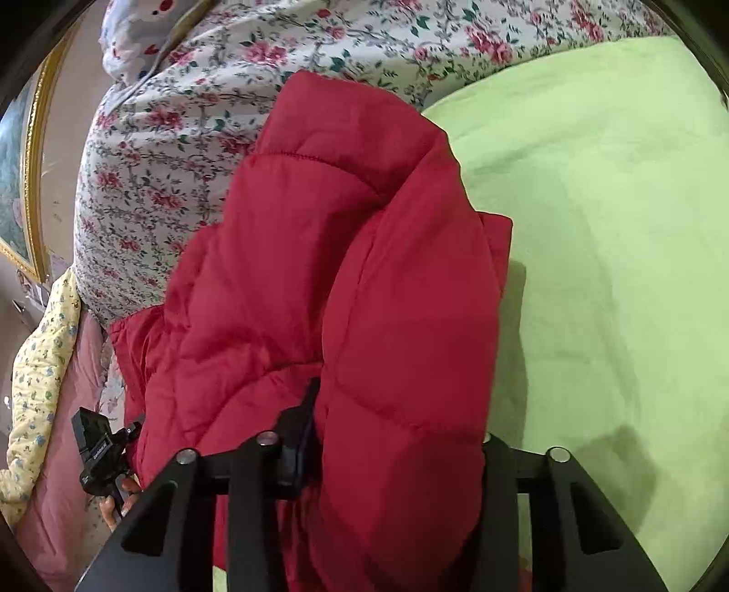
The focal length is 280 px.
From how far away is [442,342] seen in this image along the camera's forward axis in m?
0.073

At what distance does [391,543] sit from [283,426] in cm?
4.9

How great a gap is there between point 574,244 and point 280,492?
17.0cm

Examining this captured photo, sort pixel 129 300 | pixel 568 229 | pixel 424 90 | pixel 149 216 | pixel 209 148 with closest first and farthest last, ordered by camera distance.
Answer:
1. pixel 568 229
2. pixel 424 90
3. pixel 209 148
4. pixel 149 216
5. pixel 129 300

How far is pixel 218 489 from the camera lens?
2.42 inches

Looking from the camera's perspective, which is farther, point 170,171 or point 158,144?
point 170,171

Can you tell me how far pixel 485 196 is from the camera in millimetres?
167

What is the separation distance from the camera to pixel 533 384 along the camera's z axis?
11.6 cm

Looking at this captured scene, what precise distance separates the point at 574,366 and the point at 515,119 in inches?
7.53

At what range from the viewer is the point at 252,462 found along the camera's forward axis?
2.47 inches

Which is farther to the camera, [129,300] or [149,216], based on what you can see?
[129,300]

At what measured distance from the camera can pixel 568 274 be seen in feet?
0.389

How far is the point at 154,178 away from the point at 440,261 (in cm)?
39.0

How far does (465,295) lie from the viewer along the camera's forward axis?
3.03 inches

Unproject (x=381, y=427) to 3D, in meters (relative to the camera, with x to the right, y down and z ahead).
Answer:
(0.003, 0.030, 0.068)

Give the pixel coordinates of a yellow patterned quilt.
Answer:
[41, 378]

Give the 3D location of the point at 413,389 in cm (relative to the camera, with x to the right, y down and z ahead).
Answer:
(1.2, 2.0, 7.0)

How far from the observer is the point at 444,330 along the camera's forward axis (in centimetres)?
7.4

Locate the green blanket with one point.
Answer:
(615, 255)
